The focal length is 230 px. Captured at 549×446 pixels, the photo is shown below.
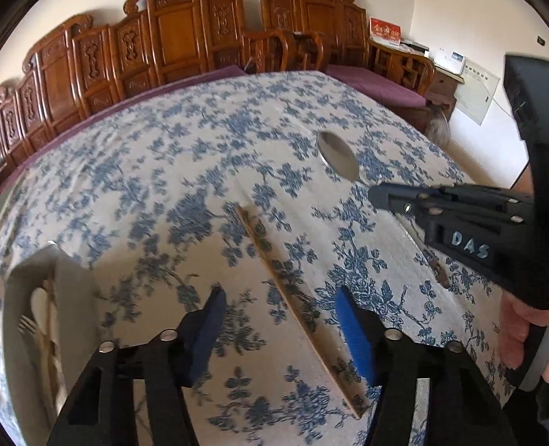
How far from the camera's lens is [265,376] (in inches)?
5.04

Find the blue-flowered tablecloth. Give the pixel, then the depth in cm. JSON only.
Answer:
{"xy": [172, 150], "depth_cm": 29.0}

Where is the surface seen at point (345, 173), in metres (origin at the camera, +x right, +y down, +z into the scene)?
(0.058, -0.041, 0.175)

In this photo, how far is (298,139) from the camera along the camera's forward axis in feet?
0.985

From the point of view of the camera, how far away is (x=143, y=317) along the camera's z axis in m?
0.150

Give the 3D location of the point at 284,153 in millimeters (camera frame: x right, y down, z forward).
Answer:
(13, -90, 279)

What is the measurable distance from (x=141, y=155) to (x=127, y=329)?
0.253 metres

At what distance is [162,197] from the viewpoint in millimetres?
232

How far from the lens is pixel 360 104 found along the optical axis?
16.03 inches

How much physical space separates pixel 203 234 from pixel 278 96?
1.136ft

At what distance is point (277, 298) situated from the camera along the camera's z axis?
0.165m

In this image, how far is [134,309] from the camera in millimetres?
154

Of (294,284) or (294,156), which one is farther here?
(294,156)

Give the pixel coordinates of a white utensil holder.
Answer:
(73, 289)

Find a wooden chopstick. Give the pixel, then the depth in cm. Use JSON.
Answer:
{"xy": [275, 276], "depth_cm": 17.5}

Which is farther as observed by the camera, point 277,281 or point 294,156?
point 294,156

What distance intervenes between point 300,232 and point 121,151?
0.325m

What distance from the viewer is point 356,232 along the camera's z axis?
204 millimetres

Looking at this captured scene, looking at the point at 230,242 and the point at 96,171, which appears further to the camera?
the point at 96,171

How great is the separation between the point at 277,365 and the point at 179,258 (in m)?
0.121

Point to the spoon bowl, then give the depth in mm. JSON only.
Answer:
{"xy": [337, 155], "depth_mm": 176}
